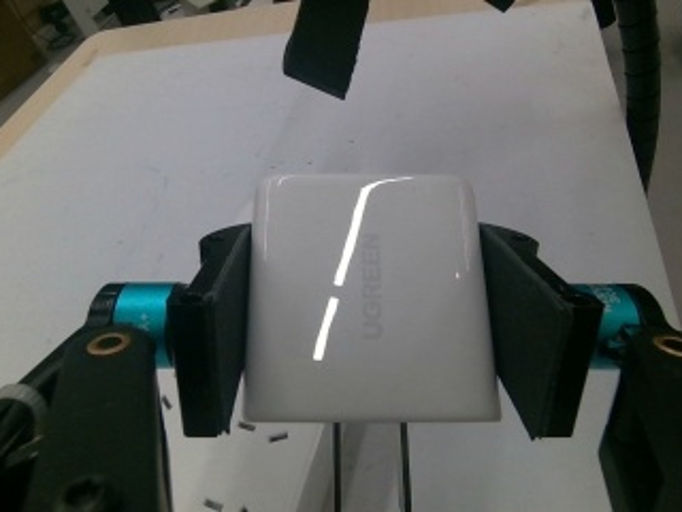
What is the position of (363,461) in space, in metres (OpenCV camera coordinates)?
(0.009, 0.086, 0.193)

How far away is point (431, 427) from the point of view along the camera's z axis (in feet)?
0.645

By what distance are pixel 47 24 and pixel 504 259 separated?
10.481 feet

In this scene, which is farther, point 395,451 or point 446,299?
point 395,451

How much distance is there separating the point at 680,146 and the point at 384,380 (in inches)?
49.14

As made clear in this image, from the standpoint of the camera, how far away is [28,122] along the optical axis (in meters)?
0.449

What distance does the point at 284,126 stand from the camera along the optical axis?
35.3cm

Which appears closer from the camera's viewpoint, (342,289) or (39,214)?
(342,289)

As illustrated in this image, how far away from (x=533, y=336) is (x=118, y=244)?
299 mm

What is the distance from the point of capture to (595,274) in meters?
0.227

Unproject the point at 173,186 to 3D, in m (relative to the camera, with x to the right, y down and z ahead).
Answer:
(-0.122, -0.051, 0.333)

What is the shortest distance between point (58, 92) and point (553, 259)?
50.4 centimetres

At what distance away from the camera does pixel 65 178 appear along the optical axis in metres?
0.370

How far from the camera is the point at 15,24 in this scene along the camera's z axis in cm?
216.5

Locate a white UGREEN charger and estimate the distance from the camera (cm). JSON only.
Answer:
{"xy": [365, 297], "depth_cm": 7.9}

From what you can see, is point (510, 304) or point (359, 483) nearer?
point (510, 304)

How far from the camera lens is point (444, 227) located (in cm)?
8.4

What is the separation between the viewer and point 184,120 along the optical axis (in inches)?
15.25
